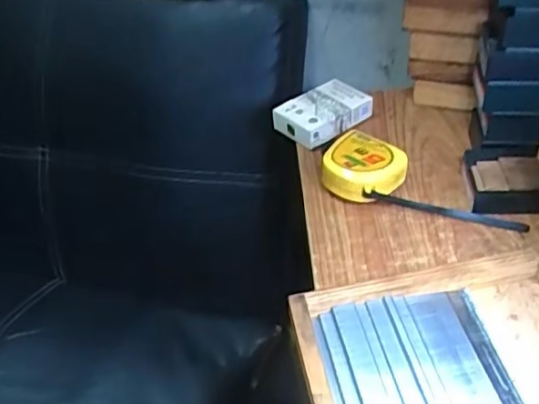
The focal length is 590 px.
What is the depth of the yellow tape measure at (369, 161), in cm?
52.3
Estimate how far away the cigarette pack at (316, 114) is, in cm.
59.6
